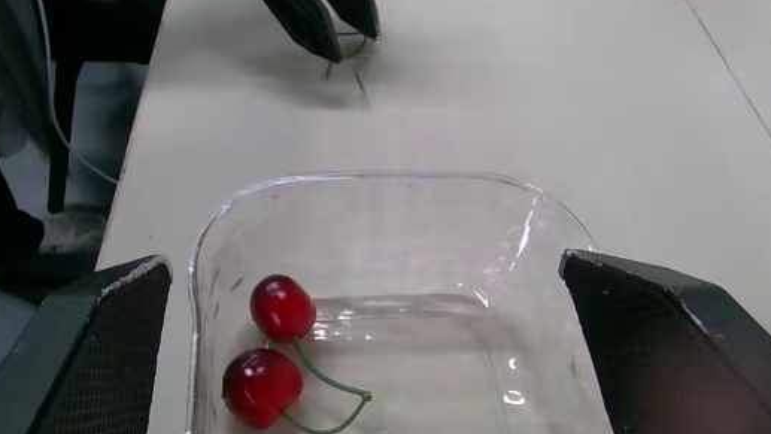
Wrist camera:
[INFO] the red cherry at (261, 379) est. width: 3.1 cm.
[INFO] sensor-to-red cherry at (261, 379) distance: 23.9 cm.
